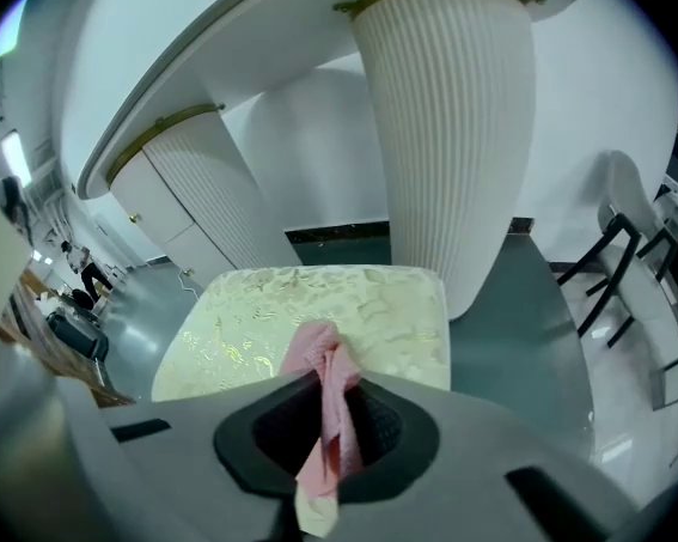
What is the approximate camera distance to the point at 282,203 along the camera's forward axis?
0.866 m

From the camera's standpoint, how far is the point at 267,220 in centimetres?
58.6

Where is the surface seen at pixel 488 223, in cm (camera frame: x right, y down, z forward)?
(26.0, -8.5, 26.0)

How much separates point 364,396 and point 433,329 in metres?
0.096

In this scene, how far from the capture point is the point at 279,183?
0.779 m

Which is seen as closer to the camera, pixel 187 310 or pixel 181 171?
pixel 181 171

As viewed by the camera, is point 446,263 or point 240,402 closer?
point 240,402

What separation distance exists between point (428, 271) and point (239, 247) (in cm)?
51.3

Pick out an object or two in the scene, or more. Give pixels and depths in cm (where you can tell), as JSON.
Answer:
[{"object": "pink cloth", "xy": [310, 349]}, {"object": "ribbed column", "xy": [453, 134], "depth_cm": 18.2}]

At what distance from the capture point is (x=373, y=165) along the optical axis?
2.136 feet

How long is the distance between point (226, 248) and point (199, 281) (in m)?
0.177

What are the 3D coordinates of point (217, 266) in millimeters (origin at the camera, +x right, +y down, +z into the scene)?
(-372, -17, 483)

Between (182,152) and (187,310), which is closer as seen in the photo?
(182,152)

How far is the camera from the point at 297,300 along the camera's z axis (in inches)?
7.27

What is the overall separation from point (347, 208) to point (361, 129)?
1.140 feet

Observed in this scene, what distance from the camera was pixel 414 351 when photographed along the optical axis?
127 millimetres

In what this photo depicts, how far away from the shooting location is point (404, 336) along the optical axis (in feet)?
0.445

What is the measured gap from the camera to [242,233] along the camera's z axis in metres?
0.495
